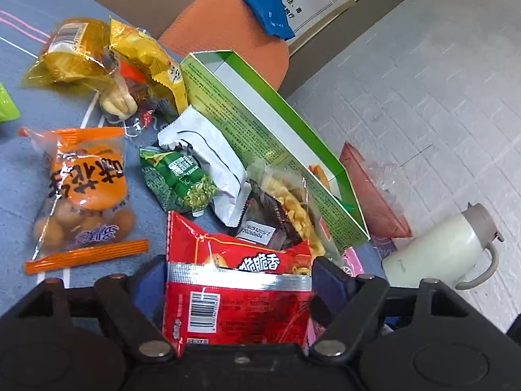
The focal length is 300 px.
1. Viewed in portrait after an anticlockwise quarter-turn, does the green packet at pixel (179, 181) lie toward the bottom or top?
bottom
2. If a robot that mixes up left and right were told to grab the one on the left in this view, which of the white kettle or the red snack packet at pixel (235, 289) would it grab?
the white kettle
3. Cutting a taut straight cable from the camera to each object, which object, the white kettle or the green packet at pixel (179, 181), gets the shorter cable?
the green packet
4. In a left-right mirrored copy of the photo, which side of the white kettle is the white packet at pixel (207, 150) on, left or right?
right
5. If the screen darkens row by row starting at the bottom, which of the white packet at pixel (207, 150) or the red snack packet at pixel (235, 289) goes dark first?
the red snack packet
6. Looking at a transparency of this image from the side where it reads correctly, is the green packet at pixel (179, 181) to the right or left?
left
